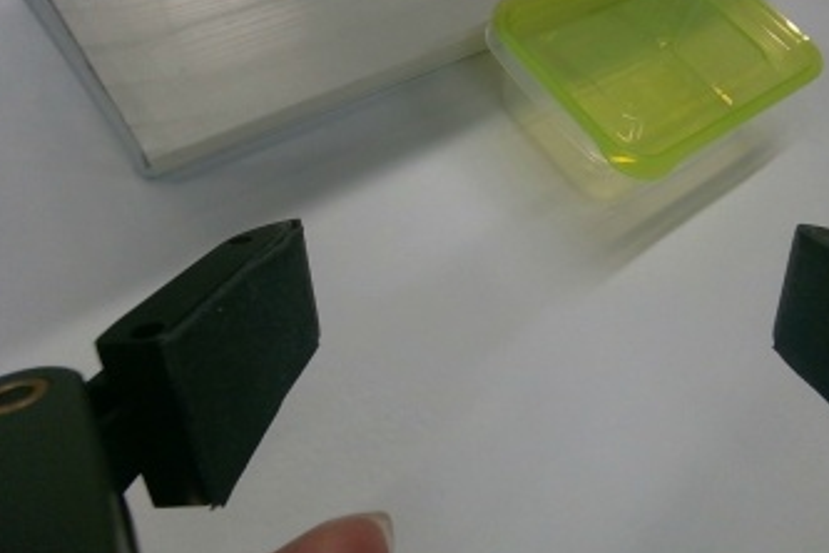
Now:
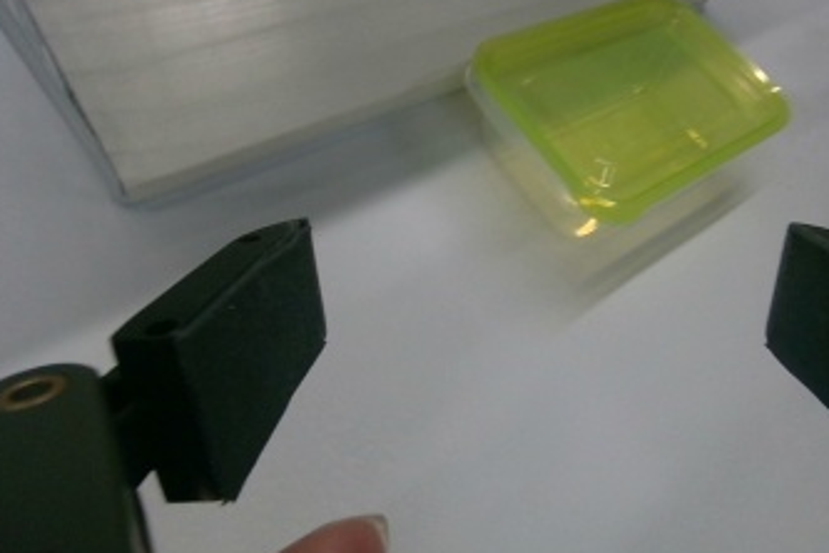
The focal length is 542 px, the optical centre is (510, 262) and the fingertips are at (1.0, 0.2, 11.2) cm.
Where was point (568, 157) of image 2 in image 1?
[595, 114]
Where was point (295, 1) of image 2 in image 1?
out of view
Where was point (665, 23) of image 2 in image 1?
out of view
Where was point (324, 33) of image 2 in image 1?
out of view
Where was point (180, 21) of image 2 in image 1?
out of view
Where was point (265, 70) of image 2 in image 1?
[280, 38]
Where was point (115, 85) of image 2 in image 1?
[132, 58]
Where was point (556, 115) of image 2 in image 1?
[581, 73]
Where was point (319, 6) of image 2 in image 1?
out of view
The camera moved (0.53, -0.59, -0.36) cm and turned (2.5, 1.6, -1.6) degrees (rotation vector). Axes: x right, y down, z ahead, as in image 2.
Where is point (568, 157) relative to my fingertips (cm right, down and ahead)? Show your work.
Match in image 1: (595, 114)
Lens distortion: small
Corrected for the turn = (595, 114) rotated by (-2.5, -1.6, 1.6) degrees = (582, 142)
Shift in y = 142 - 157 = -15 px
Pixels from centre = 142 - 262 = -120 px
Depth = (focal length · move down - pixels from centre · move ahead) / shift = (542 · (-0.59) - (-120) · (-0.36)) / (-15) = (-319.78 - 43.2) / (-15) = -362.98 / (-15) = 24.2 cm
Right of the camera = (x - centre x) · depth / focal length = (568 - 510) · 24.2 / 542 = 2.6 cm
Down from the camera = (y - centre y) · depth / focal length = (157 - 262) · 24.2 / 542 = -4.7 cm
Offset = (right, down, depth) - fingertips = (2.6, -4.7, 24.2) - (1.0, 0.2, 11.2) = (1.6, -4.9, 13.0) cm
Between the fingers? no
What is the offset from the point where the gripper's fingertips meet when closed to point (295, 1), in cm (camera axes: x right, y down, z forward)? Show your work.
Match in image 1: out of view, so can't triangulate
Estimated depth ≈ 29.5 cm
Right of the camera = (x - centre x) · depth / focal length = (295 - 510) · 29.5 / 542 = -11.7 cm
Down from the camera = (y - centre y) · depth / focal length = (1 - 262) · 29.5 / 542 = -14.2 cm
Offset = (right, down, depth) - fingertips = (-11.7, -14.2, 29.5) - (1.0, 0.2, 11.2) = (-12.7, -14.4, 18.3) cm
Between the fingers? no
